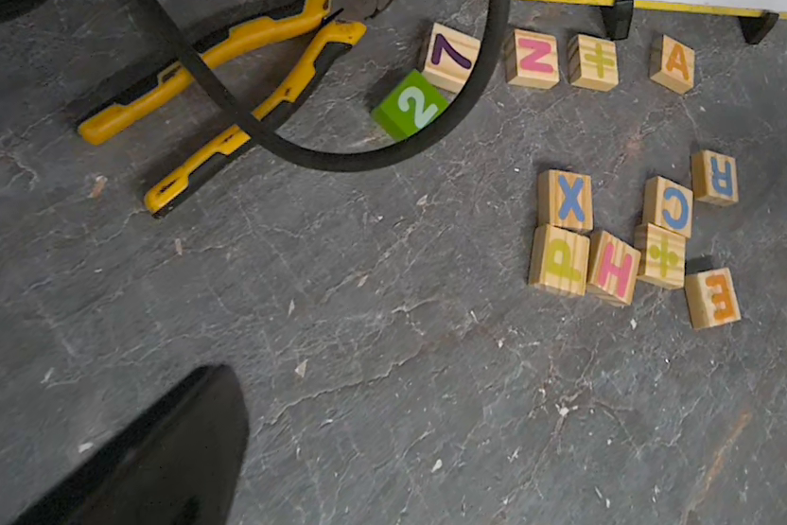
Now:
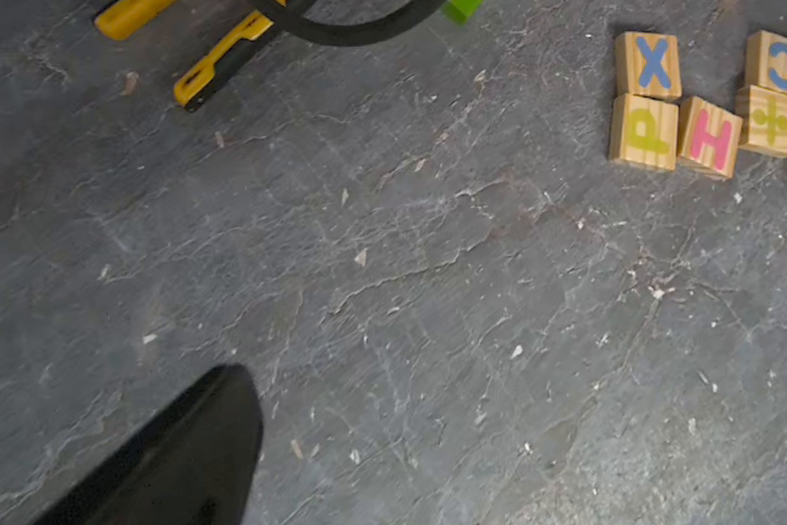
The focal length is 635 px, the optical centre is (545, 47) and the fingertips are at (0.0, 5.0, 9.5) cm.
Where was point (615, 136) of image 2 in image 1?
[535, 262]
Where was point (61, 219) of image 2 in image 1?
[10, 320]
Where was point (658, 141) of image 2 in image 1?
[572, 269]
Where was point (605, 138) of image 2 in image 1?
[526, 264]
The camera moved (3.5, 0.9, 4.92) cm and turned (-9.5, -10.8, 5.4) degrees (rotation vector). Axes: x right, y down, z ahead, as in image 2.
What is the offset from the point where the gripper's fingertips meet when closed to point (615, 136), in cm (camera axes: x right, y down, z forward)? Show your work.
In image 1: (535, 262)
Lens distortion: small
Without the rotation = (535, 262) rotated by (9.5, 10.8, -5.4) degrees = (669, 147)
Parallax in x = 669 - 615 = 54 px
Pixels from centre = 669 - 545 = 124 px
Depth = (focal length * move right - pixels from centre * move ahead) / parallax = (635 * 3.5 - 124 * 4.92) / 54 = (2222.5 - 610.08) / 54 = 1612.42 / 54 = 29.9 cm
Right of the camera ≈ 3.3 cm
Down from the camera ≈ 3.9 cm
Offset = (right, down, depth) - fingertips = (3.3, 3.9, 29.9) - (0.0, 5.0, 9.5) = (3.3, -1.1, 20.4) cm
Is that point where the fingertips would close? no
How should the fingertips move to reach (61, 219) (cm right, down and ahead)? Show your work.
In image 1: (10, 320)
Lens distortion: small
Without the rotation = (10, 320) rotated by (9.5, 10.8, -5.4) degrees = (228, 214)
Parallax in x = 228 - 61 = 167 px
Pixels from centre = 228 - 545 = -317 px
Depth = (focal length * move right - pixels from centre * move ahead) / parallax = (635 * 3.5 - (-317) * 4.92) / 167 = (2222.5 - (-1559.64)) / 167 = 3782.14 / 167 = 22.6 cm
Right of the camera ≈ -17.3 cm
Down from the camera ≈ 5.8 cm
Offset = (right, down, depth) - fingertips = (-17.3, 5.8, 22.6) - (0.0, 5.0, 9.5) = (-17.3, 0.8, 13.1) cm
Is that point where the fingertips would close? no
